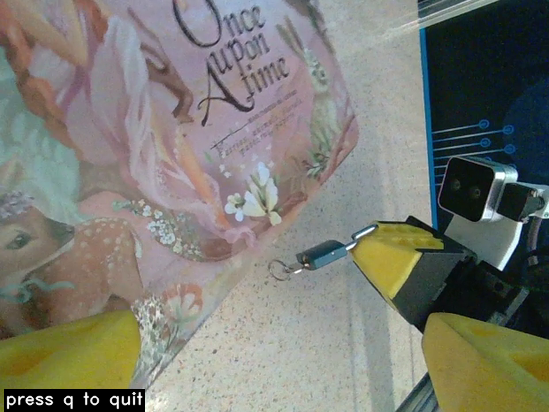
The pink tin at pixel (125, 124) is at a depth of 12 centimeters.
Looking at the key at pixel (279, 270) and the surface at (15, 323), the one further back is the key at pixel (279, 270).
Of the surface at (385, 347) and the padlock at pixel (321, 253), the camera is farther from the surface at (385, 347).
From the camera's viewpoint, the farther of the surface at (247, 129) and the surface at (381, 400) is the surface at (381, 400).
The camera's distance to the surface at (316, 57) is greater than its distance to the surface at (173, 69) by 8 centimeters.
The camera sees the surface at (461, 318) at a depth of 8 centimeters.
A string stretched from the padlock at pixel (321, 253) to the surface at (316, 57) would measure 12 centimeters.
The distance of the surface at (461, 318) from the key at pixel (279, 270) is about 23 centimeters.
